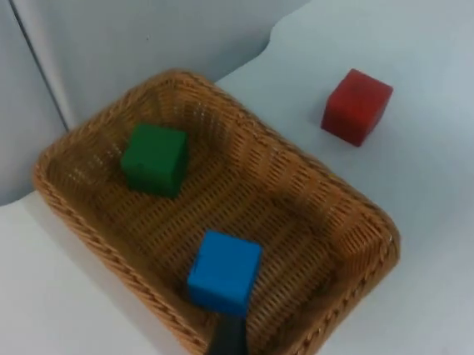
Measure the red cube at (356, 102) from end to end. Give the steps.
True span ≈ 6.7 cm
Edges: (340, 136), (369, 77)
Span in pixels = √((369 - 340)² + (136 - 77)²) = 66 px
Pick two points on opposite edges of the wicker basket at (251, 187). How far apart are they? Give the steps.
True span ≈ 29.0 cm
Edges: (100, 113), (335, 326)
Span in pixels = √((335 - 100)² + (326 - 113)²) = 317 px
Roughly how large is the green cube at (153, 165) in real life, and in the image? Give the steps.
True span ≈ 6.5 cm
Edges: (147, 193), (162, 128)
Span in pixels = √((162 - 147)² + (193 - 128)²) = 67 px
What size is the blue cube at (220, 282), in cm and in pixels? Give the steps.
True span ≈ 6.7 cm
Edges: (213, 311), (232, 236)
Span in pixels = √((232 - 213)² + (311 - 236)²) = 77 px
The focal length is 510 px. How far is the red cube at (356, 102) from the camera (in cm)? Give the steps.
Distance from the camera = focal length × true span / span in pixels = 510 × 6.7 / 66 = 51.8 cm
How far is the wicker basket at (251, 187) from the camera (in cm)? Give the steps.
Distance from the camera = focal length × true span / span in pixels = 510 × 29.0 / 317 = 46.7 cm
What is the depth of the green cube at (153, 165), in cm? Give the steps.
Distance from the camera = focal length × true span / span in pixels = 510 × 6.5 / 67 = 49.5 cm
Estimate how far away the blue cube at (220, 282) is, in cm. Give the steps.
Distance from the camera = focal length × true span / span in pixels = 510 × 6.7 / 77 = 44.4 cm
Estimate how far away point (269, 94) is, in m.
0.588
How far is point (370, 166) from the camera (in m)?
0.537
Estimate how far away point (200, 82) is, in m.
0.510
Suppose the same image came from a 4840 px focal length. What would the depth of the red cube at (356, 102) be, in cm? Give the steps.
Distance from the camera = focal length × true span / span in pixels = 4840 × 6.7 / 66 = 491.3 cm
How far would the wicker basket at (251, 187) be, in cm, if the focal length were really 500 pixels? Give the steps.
Distance from the camera = focal length × true span / span in pixels = 500 × 29.0 / 317 = 45.7 cm
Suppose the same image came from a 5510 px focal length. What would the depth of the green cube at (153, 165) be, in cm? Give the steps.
Distance from the camera = focal length × true span / span in pixels = 5510 × 6.5 / 67 = 534.6 cm
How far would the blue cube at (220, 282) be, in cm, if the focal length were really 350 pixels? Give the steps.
Distance from the camera = focal length × true span / span in pixels = 350 × 6.7 / 77 = 30.5 cm
